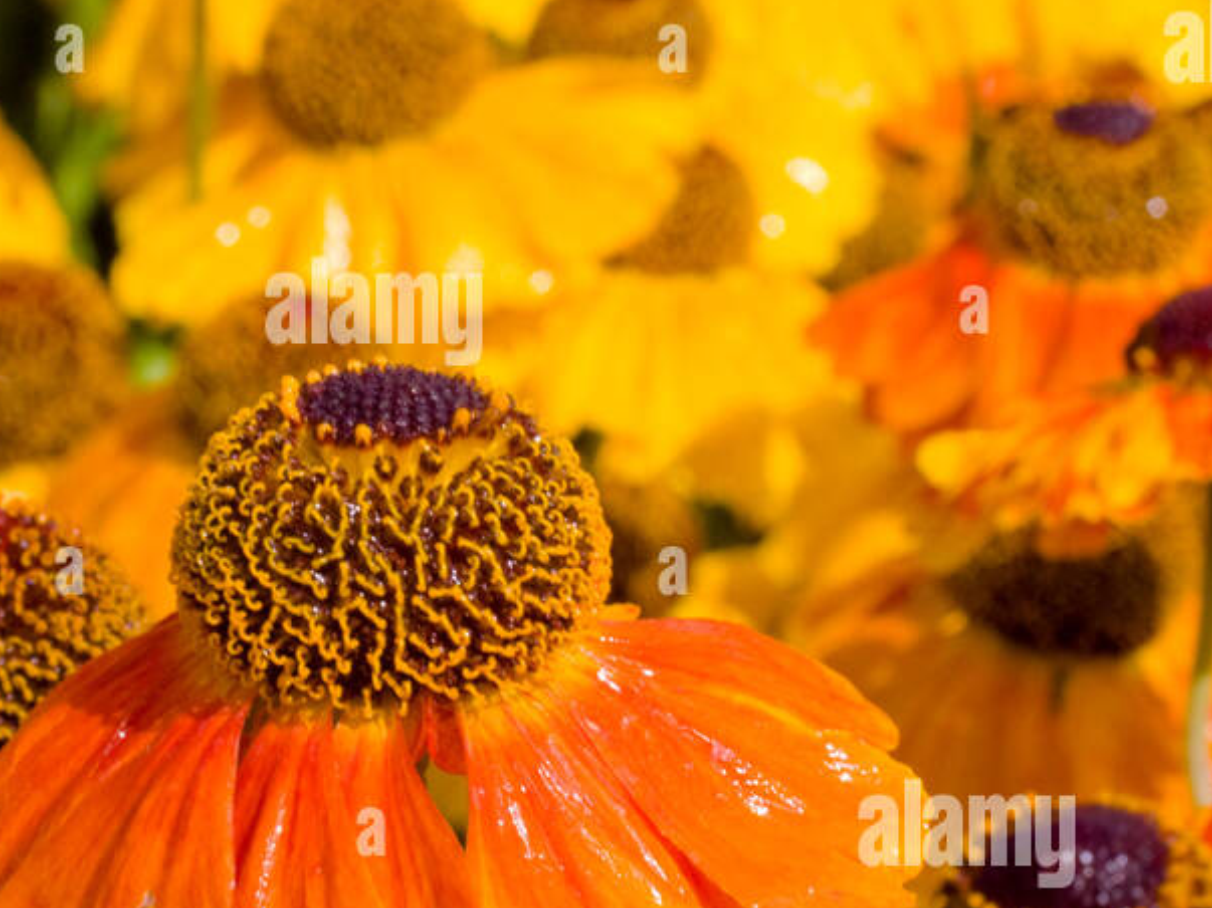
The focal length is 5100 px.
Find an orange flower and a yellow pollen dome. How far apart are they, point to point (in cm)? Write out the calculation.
Orange flower: pixel (320, 808), depth ≈ 26.5 cm
Yellow pollen dome: pixel (390, 539), depth ≈ 26.9 cm
Gap across the image ≈ 1.4 cm
Depth gap = 26.9 - 26.5 = 0.4 cm
Straight-line distance = sqrt(gap across the image^2 + depth gap^2) = sqrt(1.4^2 + 0.4^2) = 1.5 cm
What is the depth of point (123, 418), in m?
0.436
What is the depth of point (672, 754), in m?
0.272
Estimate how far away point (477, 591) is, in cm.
26.9
